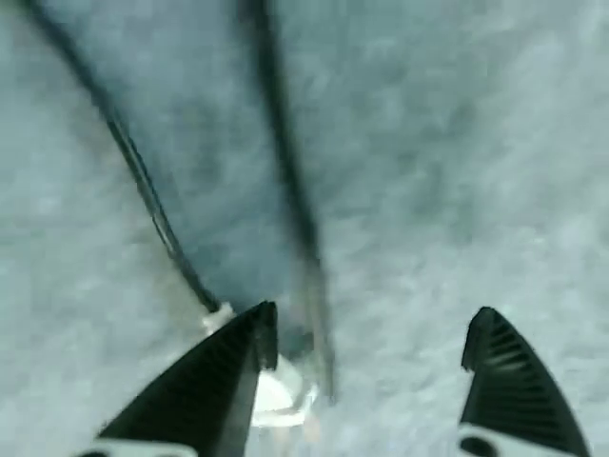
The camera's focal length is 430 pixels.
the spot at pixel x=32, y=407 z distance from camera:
11.5 cm
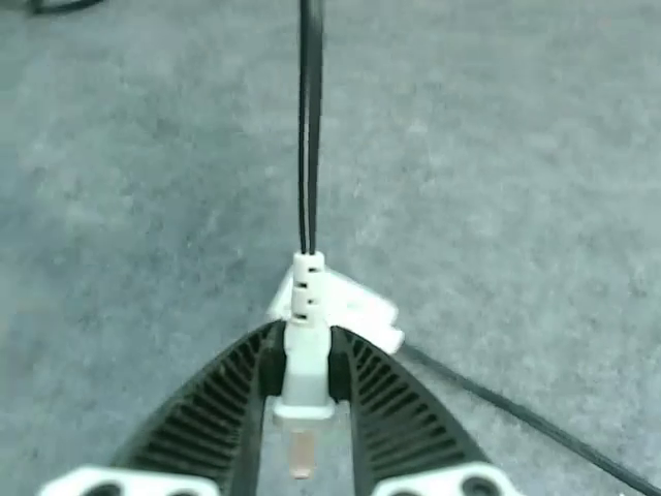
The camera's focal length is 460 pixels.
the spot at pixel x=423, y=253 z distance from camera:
22.4 cm
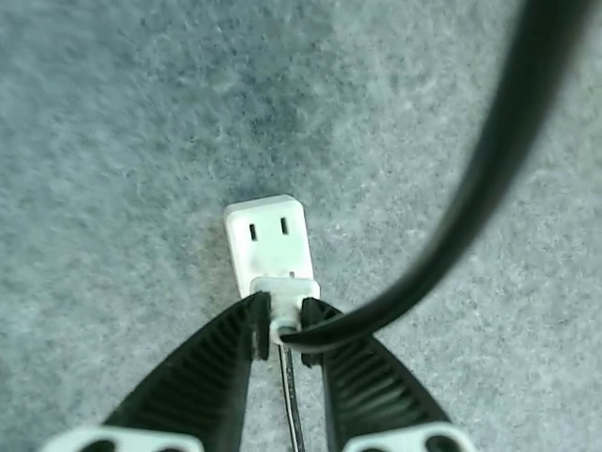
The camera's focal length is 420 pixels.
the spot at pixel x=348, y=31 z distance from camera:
17.7 cm
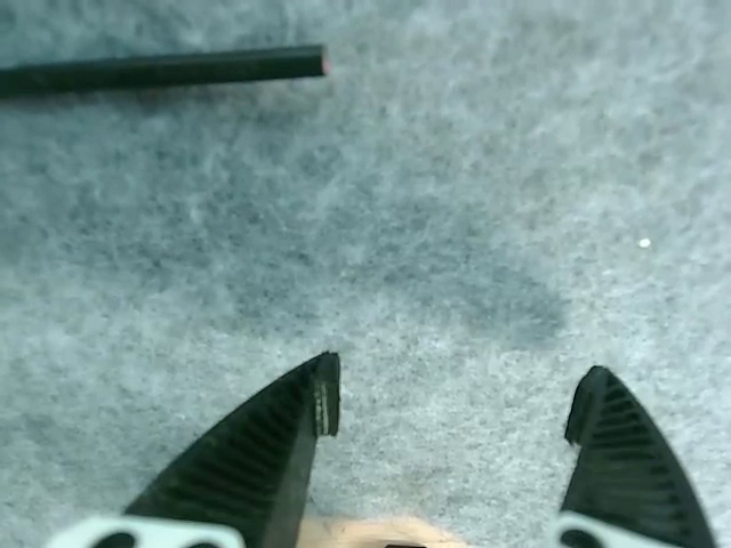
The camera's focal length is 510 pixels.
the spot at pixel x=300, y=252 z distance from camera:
11.6 cm
